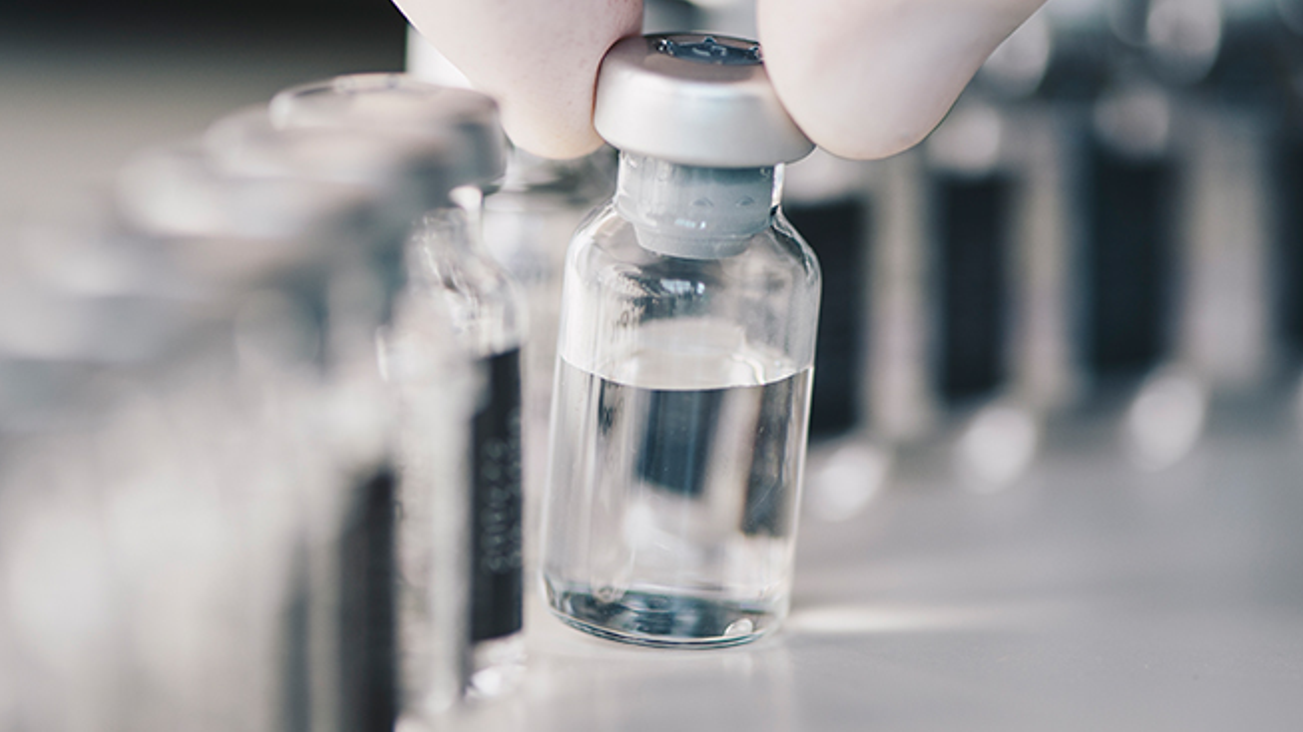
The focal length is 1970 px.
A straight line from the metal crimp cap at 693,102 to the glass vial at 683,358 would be 20 mm long.
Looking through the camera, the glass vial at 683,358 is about 125 mm away.
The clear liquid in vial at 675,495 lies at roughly 127 mm from the camera.
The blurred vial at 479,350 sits 119 mm from the camera.
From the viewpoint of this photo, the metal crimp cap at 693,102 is 112 mm away.
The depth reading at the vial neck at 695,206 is 116 mm.
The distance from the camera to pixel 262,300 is 97 mm.
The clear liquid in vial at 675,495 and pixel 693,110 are 27 mm apart.
